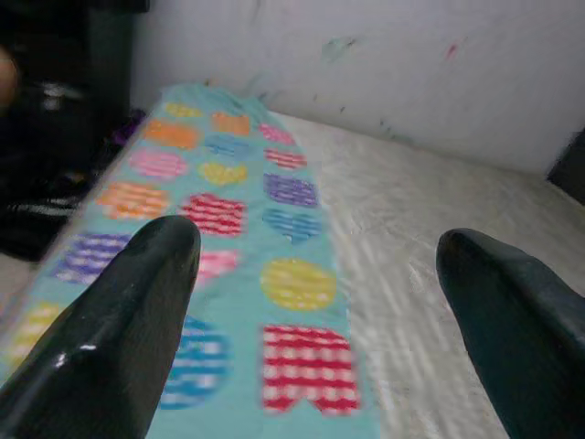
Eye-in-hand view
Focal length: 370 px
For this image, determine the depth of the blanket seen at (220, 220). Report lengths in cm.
Looking through the camera, the blanket seen at (220, 220) is about 74.3 centimeters away.
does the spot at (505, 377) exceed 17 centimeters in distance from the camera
No
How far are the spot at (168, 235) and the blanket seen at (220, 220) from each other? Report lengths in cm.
From the spot at (168, 235) to the blanket seen at (220, 220) it is 66.8 centimeters.
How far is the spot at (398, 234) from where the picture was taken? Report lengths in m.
The spot at (398, 234) has a depth from the camera of 0.903 meters.
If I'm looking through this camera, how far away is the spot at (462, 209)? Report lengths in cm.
The depth of the spot at (462, 209) is 114.9 centimeters.
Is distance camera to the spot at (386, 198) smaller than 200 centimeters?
Yes
